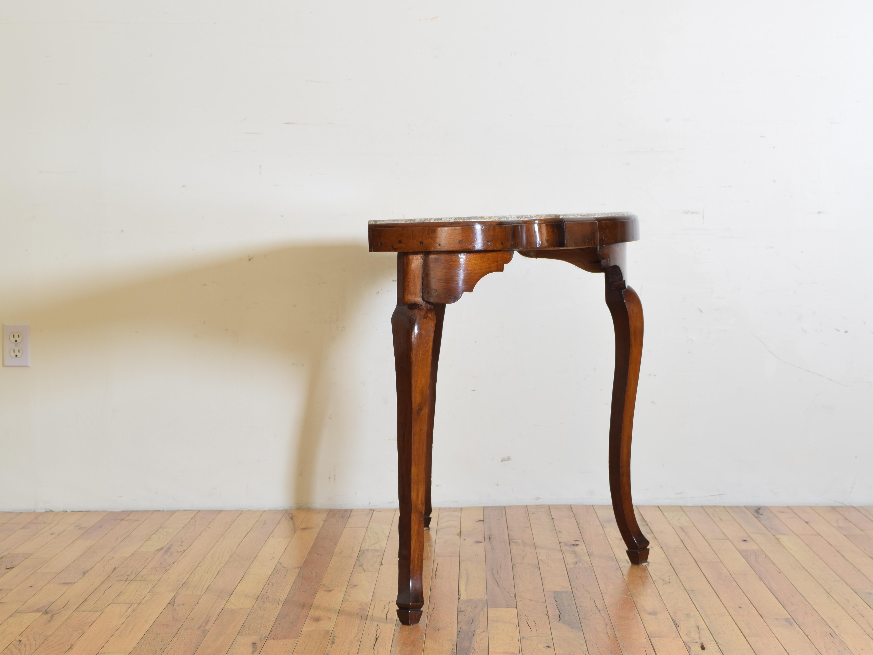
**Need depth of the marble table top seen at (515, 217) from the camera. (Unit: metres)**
2.263 metres

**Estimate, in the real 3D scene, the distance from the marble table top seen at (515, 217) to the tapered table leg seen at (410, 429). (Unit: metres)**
0.461 metres

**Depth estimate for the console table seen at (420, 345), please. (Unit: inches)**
85.8 inches

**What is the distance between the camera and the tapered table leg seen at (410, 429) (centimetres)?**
220.1 centimetres

